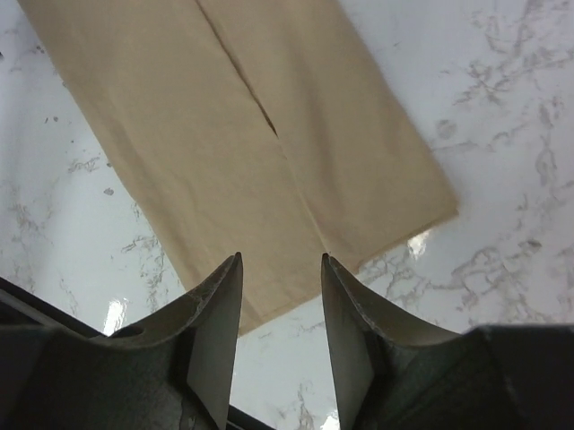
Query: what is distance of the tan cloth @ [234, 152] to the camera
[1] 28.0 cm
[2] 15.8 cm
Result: 1
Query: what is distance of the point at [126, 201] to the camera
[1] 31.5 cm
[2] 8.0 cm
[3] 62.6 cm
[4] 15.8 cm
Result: 1
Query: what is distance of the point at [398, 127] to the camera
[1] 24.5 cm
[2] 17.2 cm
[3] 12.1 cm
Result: 1
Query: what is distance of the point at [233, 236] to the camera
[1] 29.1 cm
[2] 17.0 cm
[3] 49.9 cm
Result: 1
